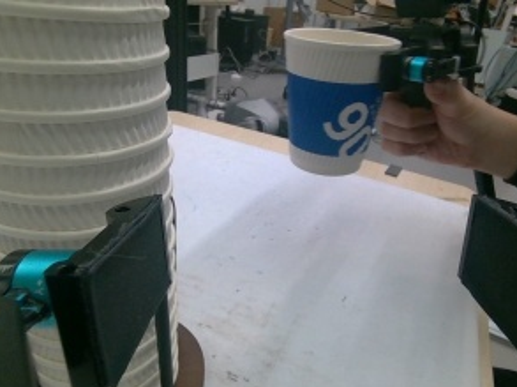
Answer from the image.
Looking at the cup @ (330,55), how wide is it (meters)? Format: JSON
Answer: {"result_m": 0.064}
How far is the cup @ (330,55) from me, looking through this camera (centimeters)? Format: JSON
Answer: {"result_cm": 23.6}
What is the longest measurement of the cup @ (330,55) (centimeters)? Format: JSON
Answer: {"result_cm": 11.3}
